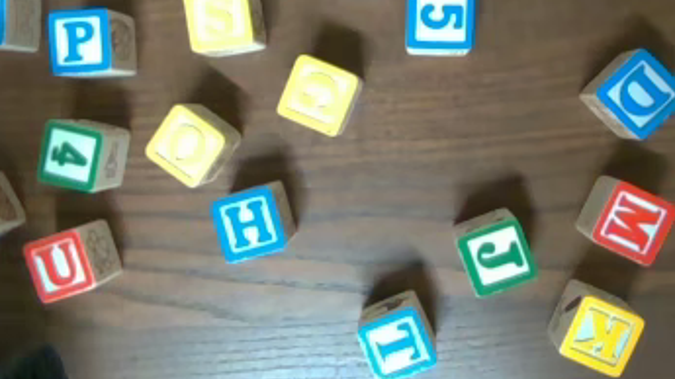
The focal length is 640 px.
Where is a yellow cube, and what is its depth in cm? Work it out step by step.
Location: (323, 88)
Edge pixels: (288, 83), (350, 108)
Span in pixels = √((350 - 288)² + (108 - 83)²) = 67 px
Physical span ≈ 3.1 cm
Distance = focal length · physical span / span in pixels = 640 · 3.1 / 67 = 29.6 cm
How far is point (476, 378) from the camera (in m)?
0.325
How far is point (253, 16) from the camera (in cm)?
30.2
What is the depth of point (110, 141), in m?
0.313
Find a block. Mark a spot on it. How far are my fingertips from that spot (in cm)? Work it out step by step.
Where the fingertips would meet: pixel (366, 376), depth ≈ 9.5 cm
Block: pixel (632, 96), depth ≈ 28.2 cm
Ahead = object depth - fingertip depth = 28.2 - 9.5 = 18.7 cm
Right of the fingertips ≈ 11.8 cm
Down from the fingertips ≈ -5.6 cm
Total distance = √(ahead² + right² + down²) = √(18.7² + 11.8² + (-5.6)²) = 22.8 cm
